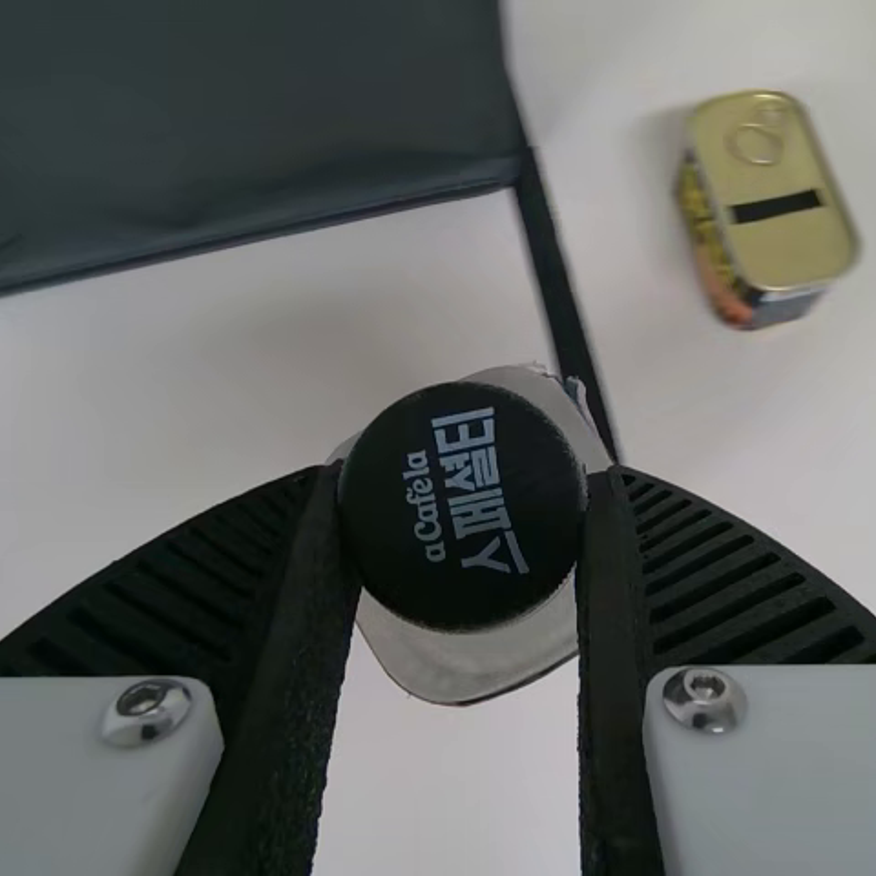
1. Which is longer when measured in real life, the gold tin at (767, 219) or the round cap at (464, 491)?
the gold tin
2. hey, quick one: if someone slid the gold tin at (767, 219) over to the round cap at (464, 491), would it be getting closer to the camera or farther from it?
closer
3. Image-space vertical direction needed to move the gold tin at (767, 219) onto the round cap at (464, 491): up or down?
down
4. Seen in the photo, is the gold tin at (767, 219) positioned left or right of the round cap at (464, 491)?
right
